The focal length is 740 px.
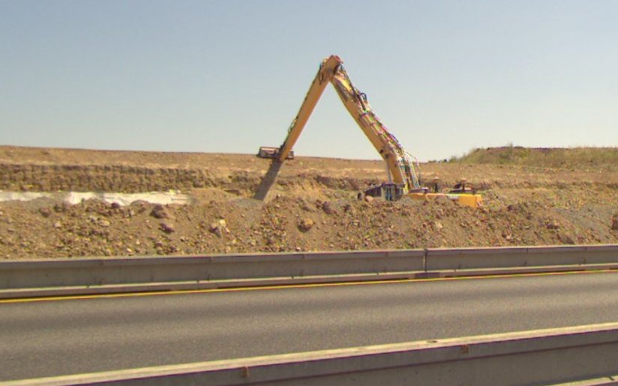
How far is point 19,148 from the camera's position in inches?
1525

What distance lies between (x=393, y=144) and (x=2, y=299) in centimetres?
2260

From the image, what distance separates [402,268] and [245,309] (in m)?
4.42

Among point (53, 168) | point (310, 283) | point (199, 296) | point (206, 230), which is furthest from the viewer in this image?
point (53, 168)

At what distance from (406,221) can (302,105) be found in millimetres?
22089

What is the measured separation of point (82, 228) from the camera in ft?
55.2

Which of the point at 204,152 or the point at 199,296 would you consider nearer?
the point at 199,296

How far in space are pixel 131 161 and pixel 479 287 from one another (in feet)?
102

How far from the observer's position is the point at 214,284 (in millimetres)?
11086

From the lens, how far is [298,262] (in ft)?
39.7

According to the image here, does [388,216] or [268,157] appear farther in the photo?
[268,157]

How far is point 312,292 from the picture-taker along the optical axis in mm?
10341

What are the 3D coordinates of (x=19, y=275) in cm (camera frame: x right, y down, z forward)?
(-380, 107, 1068)

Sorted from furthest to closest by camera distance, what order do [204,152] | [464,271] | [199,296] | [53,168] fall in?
[204,152] > [53,168] > [464,271] > [199,296]

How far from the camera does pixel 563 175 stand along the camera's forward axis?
50.0m

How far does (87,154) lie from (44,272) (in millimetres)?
29649

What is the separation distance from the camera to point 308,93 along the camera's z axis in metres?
39.4

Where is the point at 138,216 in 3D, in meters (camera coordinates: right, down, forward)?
(-3.75, 0.51, 17.54)

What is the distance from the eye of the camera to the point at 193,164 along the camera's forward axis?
40.6 m

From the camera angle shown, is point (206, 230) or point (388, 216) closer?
point (206, 230)

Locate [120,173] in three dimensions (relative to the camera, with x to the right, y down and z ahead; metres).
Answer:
(-9.23, -0.93, 39.08)

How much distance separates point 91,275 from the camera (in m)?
11.0

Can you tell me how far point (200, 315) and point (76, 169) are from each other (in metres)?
31.7
